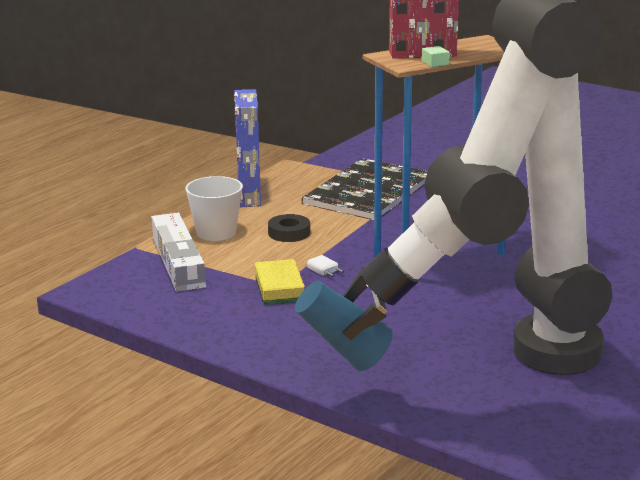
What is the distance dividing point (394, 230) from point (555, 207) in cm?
51.8

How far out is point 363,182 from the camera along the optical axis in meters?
2.107

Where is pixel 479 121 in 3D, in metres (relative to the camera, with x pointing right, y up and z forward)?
(0.182, 0.135, 1.388)

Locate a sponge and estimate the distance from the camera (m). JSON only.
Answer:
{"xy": [278, 281], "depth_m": 1.738}

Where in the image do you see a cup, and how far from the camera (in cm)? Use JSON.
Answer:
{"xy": [215, 206], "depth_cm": 188.9}

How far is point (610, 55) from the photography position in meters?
4.078

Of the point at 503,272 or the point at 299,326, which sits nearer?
the point at 299,326

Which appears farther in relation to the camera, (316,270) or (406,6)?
(316,270)

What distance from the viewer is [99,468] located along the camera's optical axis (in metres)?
2.930

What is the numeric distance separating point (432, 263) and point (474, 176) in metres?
0.123

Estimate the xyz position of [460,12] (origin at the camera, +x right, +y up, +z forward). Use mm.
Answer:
(498, 806, 4303)

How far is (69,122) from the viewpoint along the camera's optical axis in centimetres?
523.2

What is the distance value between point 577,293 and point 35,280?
2651mm

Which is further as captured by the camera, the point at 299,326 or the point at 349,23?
the point at 349,23

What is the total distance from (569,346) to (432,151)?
80.3 cm

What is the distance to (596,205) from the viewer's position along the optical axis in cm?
203.6

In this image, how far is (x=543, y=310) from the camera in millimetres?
1523

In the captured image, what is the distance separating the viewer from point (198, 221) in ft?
6.285

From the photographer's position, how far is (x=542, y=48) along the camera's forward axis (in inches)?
53.06
